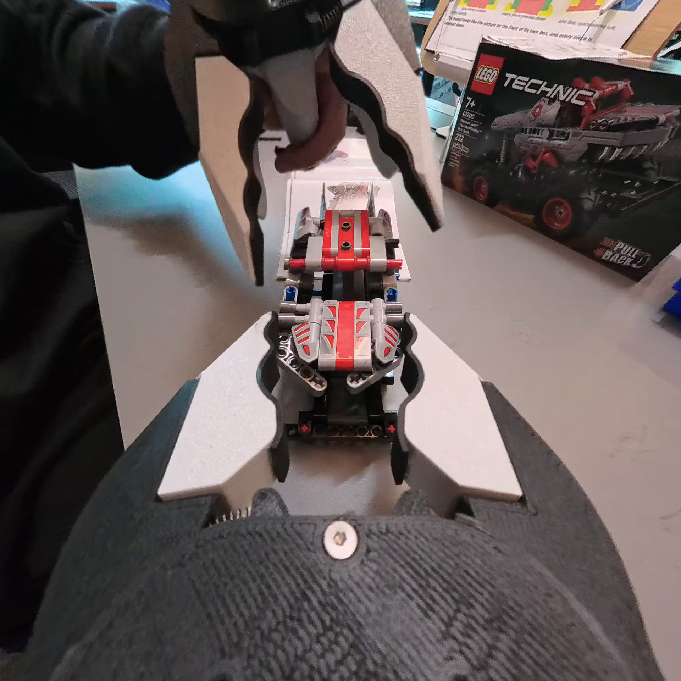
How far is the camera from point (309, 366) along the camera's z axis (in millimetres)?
137

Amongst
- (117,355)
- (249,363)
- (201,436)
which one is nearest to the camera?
(201,436)

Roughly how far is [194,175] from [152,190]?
0.062 metres

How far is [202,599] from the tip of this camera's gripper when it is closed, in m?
0.124

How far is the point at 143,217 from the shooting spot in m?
0.323

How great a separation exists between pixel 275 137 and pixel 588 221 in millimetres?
473

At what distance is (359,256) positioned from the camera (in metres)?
0.146

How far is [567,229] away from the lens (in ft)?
1.018

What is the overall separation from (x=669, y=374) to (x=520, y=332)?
4.15 inches

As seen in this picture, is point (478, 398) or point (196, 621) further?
point (478, 398)

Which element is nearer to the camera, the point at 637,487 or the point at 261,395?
the point at 261,395

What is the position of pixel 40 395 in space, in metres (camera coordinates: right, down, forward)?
(-0.229, 0.042, 0.219)

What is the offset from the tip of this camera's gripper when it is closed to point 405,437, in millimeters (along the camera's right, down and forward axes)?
(16, 39, -80)

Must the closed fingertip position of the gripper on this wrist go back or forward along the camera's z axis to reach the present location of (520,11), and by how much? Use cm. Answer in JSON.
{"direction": "forward", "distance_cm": 22.4}

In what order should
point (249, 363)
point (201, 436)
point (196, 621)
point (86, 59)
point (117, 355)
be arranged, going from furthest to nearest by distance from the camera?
point (86, 59) > point (117, 355) > point (249, 363) > point (201, 436) > point (196, 621)

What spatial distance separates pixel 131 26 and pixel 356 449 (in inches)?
13.51

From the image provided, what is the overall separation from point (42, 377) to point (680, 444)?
450 millimetres

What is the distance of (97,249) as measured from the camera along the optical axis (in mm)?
283

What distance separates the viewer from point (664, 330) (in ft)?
0.800

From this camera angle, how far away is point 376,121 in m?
0.138

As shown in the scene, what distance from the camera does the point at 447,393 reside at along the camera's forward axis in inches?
3.39

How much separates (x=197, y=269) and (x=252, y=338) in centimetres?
20.0

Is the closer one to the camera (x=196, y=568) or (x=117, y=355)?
(x=196, y=568)

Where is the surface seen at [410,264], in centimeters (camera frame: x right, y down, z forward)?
(7.1, -7.7, 28.8)

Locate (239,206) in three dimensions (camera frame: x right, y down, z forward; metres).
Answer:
(-0.047, -0.062, 0.132)

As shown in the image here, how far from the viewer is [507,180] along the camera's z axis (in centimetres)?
33.8

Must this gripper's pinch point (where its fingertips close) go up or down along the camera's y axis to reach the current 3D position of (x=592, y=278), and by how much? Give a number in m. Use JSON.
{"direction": "up", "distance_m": 0.048}
